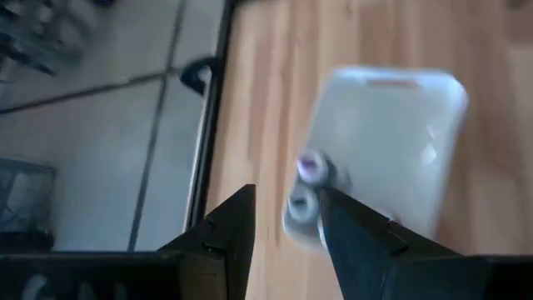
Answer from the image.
Question: how far left or right do the fingers have to go to be in line with the white tray @ 389,111
Use inches. No need to be exact. Use a full sentence.
Answer: The horizontal offset in the image from the tool tip to the white tray @ 389,111 is 6 in right.

Question: From this vantage point, how far off is the white tray @ 389,111, in inches? No need to be exact. Use a full sentence.
Answer: By my estimate, the white tray @ 389,111 is 13 in from the camera.

